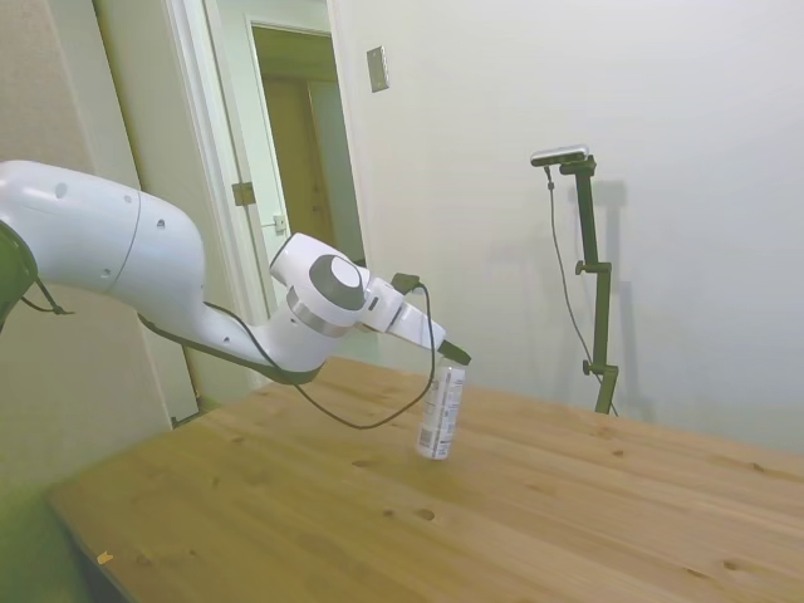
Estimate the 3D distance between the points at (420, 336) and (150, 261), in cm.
36.4
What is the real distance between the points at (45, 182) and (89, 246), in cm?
6.0
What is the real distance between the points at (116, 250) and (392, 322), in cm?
36.5
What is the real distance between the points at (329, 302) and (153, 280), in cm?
20.5
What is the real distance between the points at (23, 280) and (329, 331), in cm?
33.0
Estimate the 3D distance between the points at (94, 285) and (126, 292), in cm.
2.8
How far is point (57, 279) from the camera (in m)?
0.435
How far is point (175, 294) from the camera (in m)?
0.502
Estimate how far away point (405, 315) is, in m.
0.698
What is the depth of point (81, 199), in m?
0.424
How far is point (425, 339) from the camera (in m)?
0.703
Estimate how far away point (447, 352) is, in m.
0.799
